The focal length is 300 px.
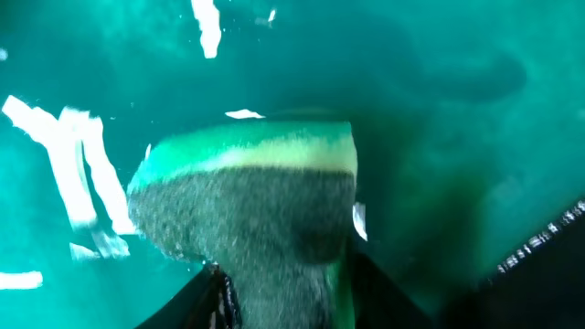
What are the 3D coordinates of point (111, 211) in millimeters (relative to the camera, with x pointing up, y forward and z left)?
(-15, 98, 60)

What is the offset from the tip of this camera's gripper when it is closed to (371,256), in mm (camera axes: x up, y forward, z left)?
(2, 7, -28)

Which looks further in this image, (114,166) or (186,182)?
(114,166)

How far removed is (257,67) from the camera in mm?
85

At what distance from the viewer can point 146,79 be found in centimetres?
8.5

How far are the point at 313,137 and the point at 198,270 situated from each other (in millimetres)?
65

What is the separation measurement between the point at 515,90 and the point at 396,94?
0.035 meters

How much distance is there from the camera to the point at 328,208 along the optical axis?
0.069 m

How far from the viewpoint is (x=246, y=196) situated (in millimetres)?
69

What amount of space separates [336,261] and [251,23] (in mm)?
68

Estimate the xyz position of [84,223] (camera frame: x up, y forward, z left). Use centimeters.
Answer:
(-2.0, 9.9, 7.0)

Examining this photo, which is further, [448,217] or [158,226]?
[448,217]

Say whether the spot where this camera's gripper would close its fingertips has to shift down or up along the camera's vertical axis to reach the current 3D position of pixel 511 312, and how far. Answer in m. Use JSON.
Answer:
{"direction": "down", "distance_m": 0.021}

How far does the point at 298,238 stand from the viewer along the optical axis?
7.2 cm

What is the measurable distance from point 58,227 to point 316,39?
0.342 ft

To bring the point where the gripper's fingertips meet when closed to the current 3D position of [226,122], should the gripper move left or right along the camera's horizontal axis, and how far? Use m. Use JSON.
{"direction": "left", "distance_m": 0.019}

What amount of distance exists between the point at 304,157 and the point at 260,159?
0.010 m

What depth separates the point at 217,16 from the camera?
81mm

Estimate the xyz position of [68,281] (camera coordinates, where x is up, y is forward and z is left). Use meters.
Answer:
(-0.042, 0.106, 0.081)

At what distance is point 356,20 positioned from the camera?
8.1 cm

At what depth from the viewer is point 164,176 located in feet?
0.231

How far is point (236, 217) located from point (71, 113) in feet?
0.204

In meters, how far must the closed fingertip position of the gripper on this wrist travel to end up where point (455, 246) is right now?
0.057

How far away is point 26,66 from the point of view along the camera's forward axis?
3.30 inches

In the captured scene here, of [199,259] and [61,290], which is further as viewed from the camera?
[61,290]
